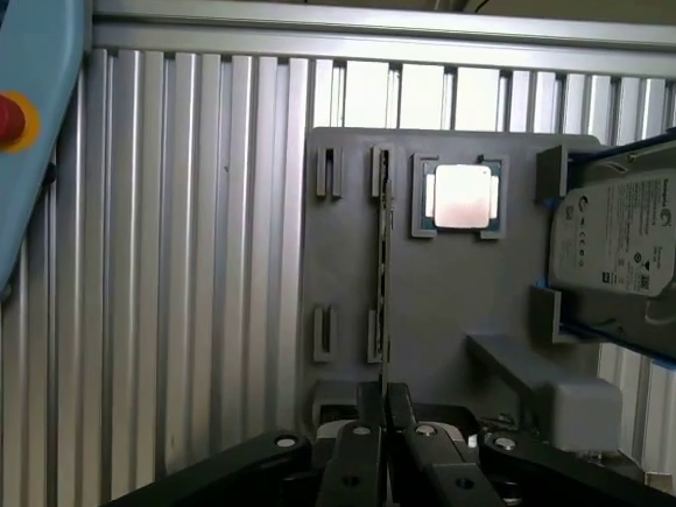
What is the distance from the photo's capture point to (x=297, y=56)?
12.83 inches

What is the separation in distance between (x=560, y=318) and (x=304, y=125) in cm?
21.9

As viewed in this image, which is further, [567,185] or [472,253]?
[472,253]

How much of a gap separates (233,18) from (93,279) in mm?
210

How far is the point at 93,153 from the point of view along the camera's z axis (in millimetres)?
328

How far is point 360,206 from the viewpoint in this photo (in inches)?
12.69

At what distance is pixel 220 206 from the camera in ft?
1.089

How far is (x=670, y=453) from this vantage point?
33.6cm

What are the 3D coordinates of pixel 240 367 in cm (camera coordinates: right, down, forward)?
(-7.1, 8.3, 33.3)

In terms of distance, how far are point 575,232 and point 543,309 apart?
55 mm

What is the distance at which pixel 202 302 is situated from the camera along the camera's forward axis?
331 mm

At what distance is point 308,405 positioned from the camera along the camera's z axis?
33.3cm

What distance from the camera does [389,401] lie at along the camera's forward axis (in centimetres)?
13.3

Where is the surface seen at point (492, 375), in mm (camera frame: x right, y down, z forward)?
(111, 88, 327)

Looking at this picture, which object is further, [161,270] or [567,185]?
[161,270]

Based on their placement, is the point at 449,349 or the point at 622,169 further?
the point at 449,349

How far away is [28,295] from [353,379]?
0.794 feet

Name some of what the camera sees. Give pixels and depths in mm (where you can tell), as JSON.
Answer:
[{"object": "square processor", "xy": [462, 197], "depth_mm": 308}, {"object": "hard drive", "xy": [625, 239], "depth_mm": 237}, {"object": "ribbed metal bench", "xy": [205, 270], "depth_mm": 331}, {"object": "grey fixture plate", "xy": [438, 317], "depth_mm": 325}, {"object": "ram", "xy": [382, 259]}]
